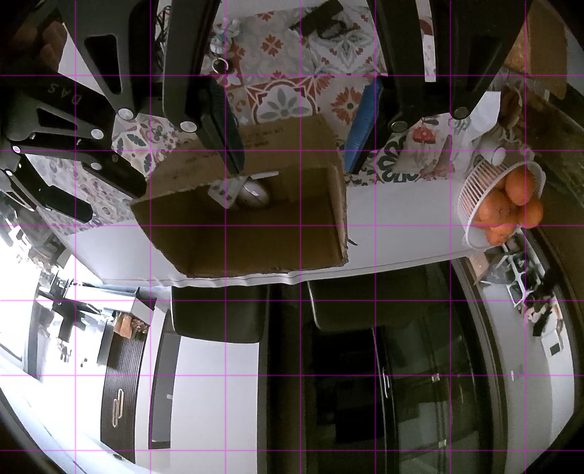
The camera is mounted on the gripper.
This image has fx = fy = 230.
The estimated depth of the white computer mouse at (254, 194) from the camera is 13.5 inches.
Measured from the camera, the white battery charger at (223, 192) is 13.2 inches away.
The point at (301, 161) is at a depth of 7.2 inches.
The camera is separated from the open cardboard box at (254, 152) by 8.3 inches.
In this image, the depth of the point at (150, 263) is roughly 21.1 inches.
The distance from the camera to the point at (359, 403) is 39.8 inches.
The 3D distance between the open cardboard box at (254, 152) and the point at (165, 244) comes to 6.8 inches.
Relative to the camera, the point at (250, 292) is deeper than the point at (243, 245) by 17.3 inches.
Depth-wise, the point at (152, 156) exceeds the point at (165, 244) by 2.0 inches.
